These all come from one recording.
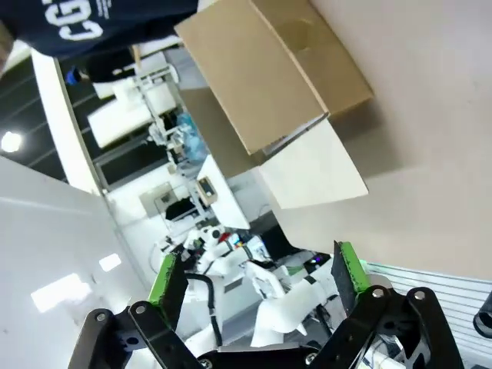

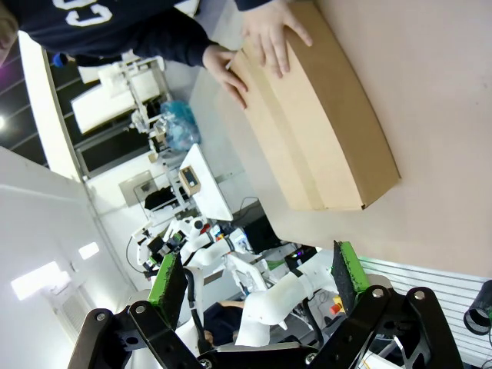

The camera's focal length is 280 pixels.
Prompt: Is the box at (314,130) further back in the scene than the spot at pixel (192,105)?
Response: Nope.

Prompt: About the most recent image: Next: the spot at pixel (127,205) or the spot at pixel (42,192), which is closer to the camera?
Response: The spot at pixel (42,192).

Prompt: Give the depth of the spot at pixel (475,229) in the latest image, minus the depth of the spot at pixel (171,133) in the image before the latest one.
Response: -4.24 m.

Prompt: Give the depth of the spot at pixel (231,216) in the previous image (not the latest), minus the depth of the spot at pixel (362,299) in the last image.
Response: 2.03 m.

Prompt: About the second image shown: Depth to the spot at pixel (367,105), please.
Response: 0.42 m.

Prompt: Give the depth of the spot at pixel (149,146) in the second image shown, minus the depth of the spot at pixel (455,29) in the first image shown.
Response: 4.98 m.

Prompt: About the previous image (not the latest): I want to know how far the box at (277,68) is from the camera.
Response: 0.38 m.

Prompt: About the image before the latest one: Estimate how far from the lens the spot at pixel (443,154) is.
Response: 0.32 m.

